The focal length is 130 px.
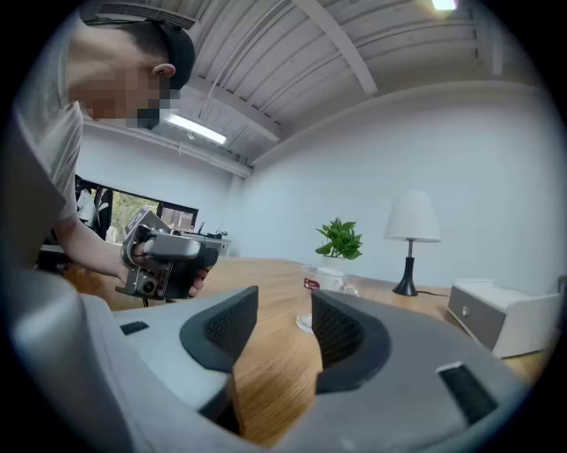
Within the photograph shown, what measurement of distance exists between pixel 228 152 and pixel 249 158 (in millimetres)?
614

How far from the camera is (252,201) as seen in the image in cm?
225.0

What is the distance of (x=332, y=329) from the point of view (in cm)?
7.0

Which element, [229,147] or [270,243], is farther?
[229,147]

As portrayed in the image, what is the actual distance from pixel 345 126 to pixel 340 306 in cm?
208.9

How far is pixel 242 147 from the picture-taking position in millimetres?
2916

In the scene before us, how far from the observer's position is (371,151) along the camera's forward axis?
3.928ft

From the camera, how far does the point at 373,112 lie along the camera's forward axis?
1.240 meters

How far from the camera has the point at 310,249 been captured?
4.555 feet

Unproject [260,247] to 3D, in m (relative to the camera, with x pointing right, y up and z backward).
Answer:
(-0.328, -0.332, -1.854)

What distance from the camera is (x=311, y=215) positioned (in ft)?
4.876

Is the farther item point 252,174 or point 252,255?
point 252,174

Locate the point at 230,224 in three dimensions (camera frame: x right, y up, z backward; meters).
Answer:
(-1.047, -0.010, -2.521)

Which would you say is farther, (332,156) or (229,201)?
(229,201)

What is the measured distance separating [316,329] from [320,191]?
1524 mm

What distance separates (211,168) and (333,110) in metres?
2.800

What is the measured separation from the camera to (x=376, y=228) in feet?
3.446
